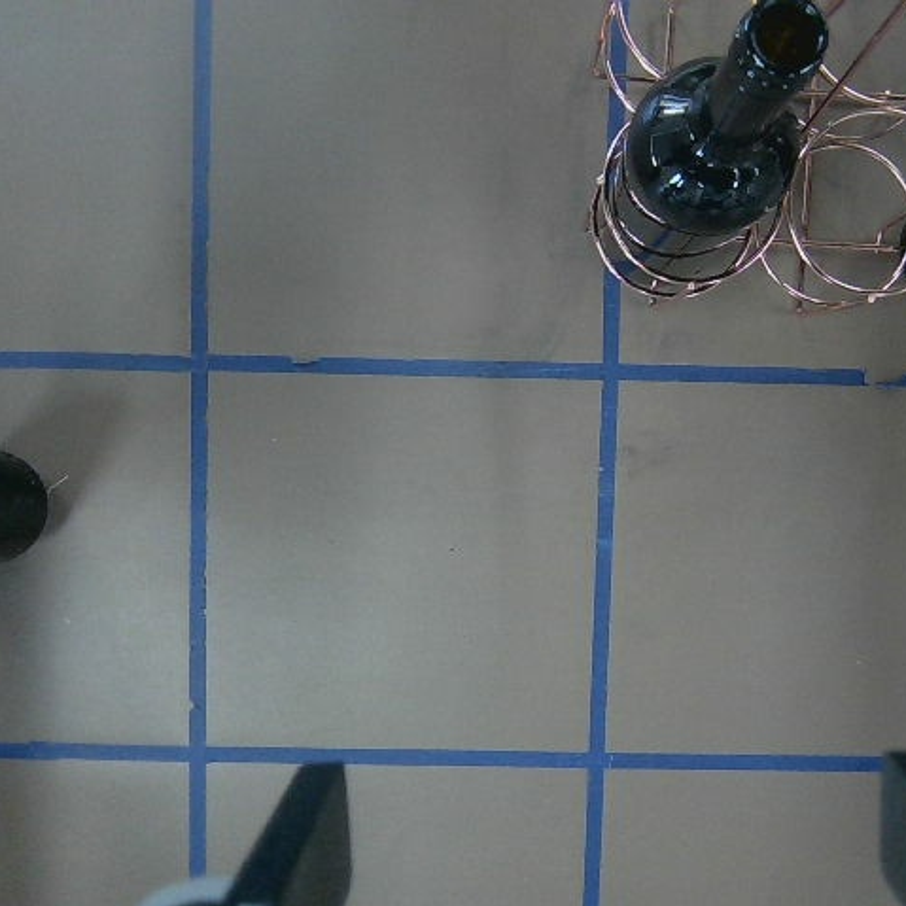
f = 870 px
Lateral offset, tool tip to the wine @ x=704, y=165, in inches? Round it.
2 inches right

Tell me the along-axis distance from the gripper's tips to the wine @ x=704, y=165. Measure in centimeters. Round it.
~20 centimeters

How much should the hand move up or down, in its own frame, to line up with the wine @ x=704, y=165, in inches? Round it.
6 inches up

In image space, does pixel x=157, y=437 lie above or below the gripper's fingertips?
above

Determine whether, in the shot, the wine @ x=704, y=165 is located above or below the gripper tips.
above

